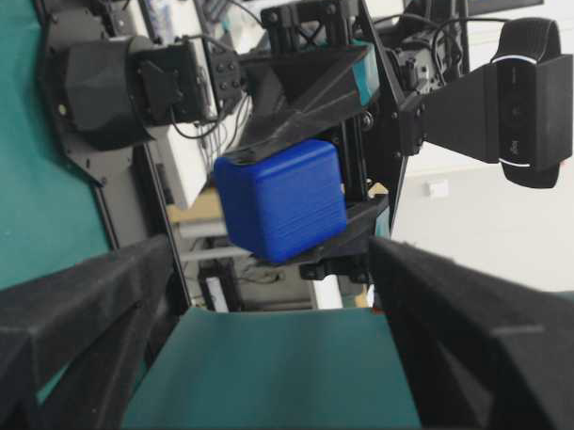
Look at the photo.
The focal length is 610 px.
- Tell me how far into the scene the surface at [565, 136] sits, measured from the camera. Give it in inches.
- About 12.6in.
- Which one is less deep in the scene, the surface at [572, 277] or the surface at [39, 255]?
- The surface at [39, 255].
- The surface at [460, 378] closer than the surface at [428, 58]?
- Yes.
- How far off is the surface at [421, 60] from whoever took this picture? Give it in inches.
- About 17.2in.
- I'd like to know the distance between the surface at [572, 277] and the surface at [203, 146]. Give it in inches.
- About 81.4in.
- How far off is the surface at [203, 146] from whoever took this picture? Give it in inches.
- About 44.5in.
